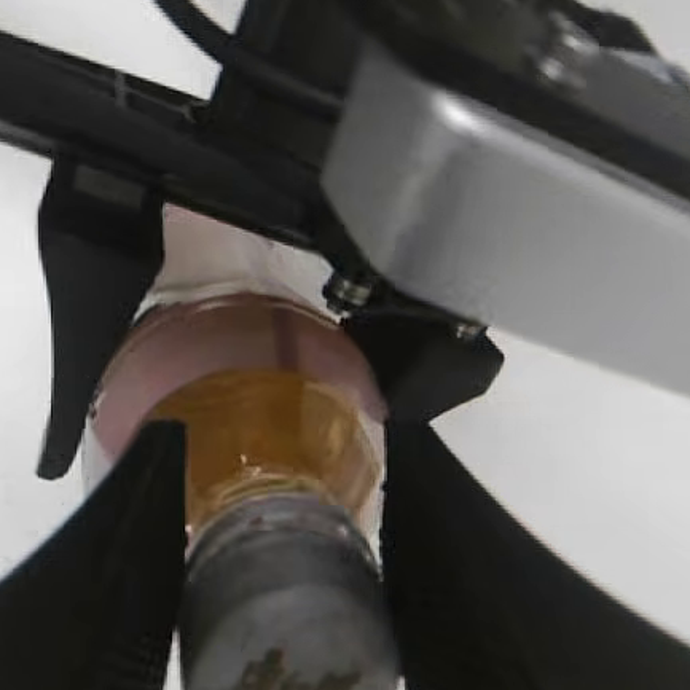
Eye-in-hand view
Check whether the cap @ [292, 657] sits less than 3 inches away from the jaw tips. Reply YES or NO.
YES

